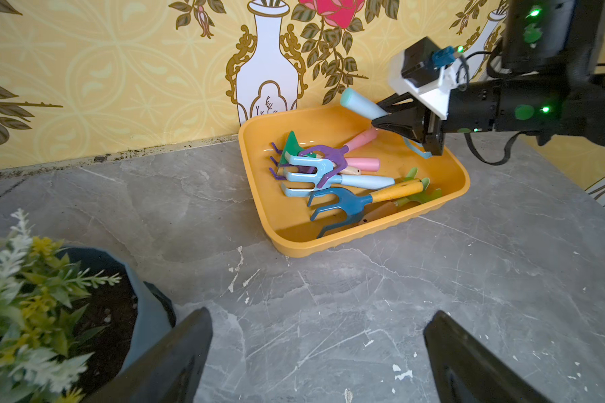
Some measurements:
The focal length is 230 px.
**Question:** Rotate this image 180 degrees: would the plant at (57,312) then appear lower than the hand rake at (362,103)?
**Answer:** No.

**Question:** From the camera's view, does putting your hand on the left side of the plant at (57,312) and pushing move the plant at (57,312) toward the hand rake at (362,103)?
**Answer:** Yes.

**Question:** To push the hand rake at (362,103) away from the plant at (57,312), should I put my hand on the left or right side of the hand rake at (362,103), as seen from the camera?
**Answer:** Left.

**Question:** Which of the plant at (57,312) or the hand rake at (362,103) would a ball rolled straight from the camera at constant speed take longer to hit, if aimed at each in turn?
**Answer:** The hand rake.

